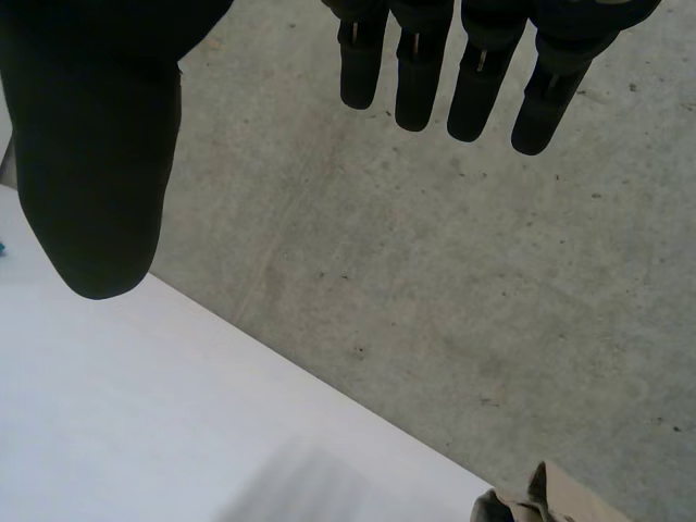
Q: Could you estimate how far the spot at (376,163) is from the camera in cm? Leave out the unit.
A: 67.0
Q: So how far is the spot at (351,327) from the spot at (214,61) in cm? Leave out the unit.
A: 50.7
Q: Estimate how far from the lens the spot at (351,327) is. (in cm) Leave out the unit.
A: 68.9
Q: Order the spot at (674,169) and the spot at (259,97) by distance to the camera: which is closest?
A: spot at (674,169)
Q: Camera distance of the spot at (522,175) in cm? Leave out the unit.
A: 62.1
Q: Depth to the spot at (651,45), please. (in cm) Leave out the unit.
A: 57.6
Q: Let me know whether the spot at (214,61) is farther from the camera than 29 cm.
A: Yes.
